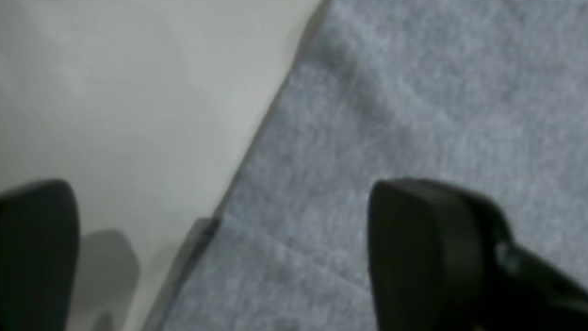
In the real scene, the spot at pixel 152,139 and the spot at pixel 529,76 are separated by 196 mm, point to point.
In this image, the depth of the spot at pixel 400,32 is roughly 261 mm.
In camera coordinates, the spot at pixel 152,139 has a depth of 214 mm.
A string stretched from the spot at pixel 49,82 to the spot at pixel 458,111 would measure 188 mm.
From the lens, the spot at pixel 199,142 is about 219 mm away.
